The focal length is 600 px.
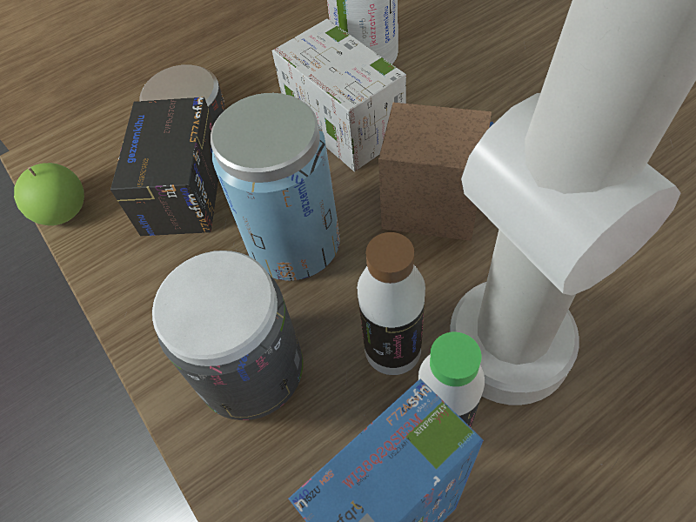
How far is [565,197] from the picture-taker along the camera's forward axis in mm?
279

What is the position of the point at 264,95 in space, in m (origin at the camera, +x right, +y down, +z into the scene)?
(-0.063, -0.125, 0.450)

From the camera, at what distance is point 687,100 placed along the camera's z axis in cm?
61.6

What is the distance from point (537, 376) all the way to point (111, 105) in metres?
0.54

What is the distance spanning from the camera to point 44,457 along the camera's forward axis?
1.08 metres

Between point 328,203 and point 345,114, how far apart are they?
0.339 ft

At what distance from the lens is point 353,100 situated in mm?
536

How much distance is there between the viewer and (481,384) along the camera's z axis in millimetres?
376

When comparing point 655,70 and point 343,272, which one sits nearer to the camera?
point 655,70

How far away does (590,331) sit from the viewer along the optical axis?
48.7 cm

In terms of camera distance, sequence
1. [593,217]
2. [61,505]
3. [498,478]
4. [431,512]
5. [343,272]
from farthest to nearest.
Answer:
[61,505] > [343,272] > [498,478] > [431,512] > [593,217]

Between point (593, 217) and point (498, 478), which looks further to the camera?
point (498, 478)

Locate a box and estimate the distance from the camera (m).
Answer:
[167,168], 0.523 m

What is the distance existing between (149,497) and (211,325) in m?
0.79

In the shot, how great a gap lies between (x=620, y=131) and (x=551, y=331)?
18.9 cm

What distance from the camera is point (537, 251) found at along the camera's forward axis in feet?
0.98

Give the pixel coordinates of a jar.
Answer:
(277, 183)

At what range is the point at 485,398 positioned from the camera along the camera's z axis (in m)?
0.46

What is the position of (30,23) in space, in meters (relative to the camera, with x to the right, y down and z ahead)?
(-0.420, -0.314, 0.791)
